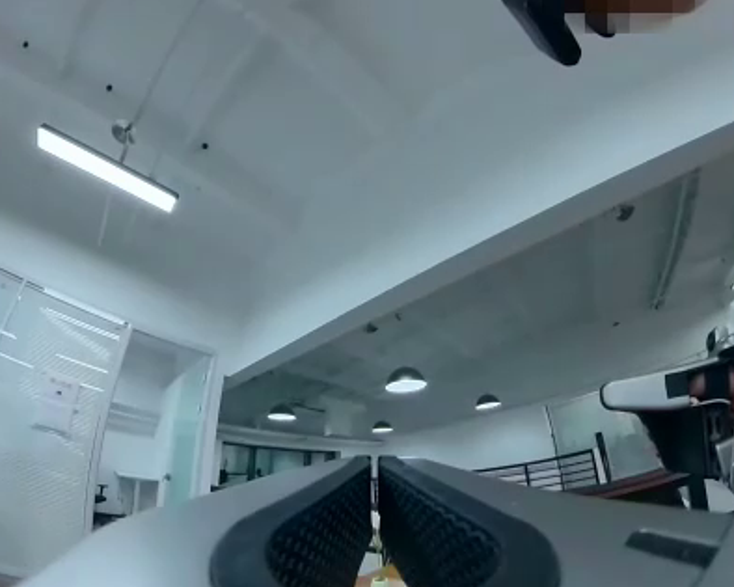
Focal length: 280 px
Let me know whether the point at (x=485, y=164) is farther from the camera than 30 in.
Yep
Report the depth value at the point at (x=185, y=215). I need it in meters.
2.873 m
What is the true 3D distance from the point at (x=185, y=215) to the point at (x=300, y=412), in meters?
4.337 m
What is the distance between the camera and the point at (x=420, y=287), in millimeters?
1660 mm
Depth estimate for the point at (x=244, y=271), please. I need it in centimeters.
360.1 cm
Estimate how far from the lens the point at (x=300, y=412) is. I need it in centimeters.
548.2 cm
